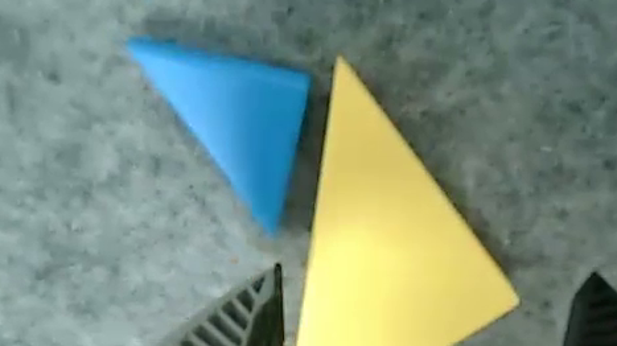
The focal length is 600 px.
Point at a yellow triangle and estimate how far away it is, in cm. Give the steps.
Location: (385, 272)
Endpoints: (311, 251), (506, 278)
Size in the image = √((506 - 311)² + (278 - 251)²) = 197 px
Actual size ≈ 4.3 cm
Depth = focal length · actual size / size in the image = 600 · 4.3 / 197 = 13.1 cm
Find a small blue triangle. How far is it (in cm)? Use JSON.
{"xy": [233, 112], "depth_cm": 11.7}
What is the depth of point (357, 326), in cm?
13.5
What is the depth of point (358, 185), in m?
0.123
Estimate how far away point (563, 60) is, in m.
0.117
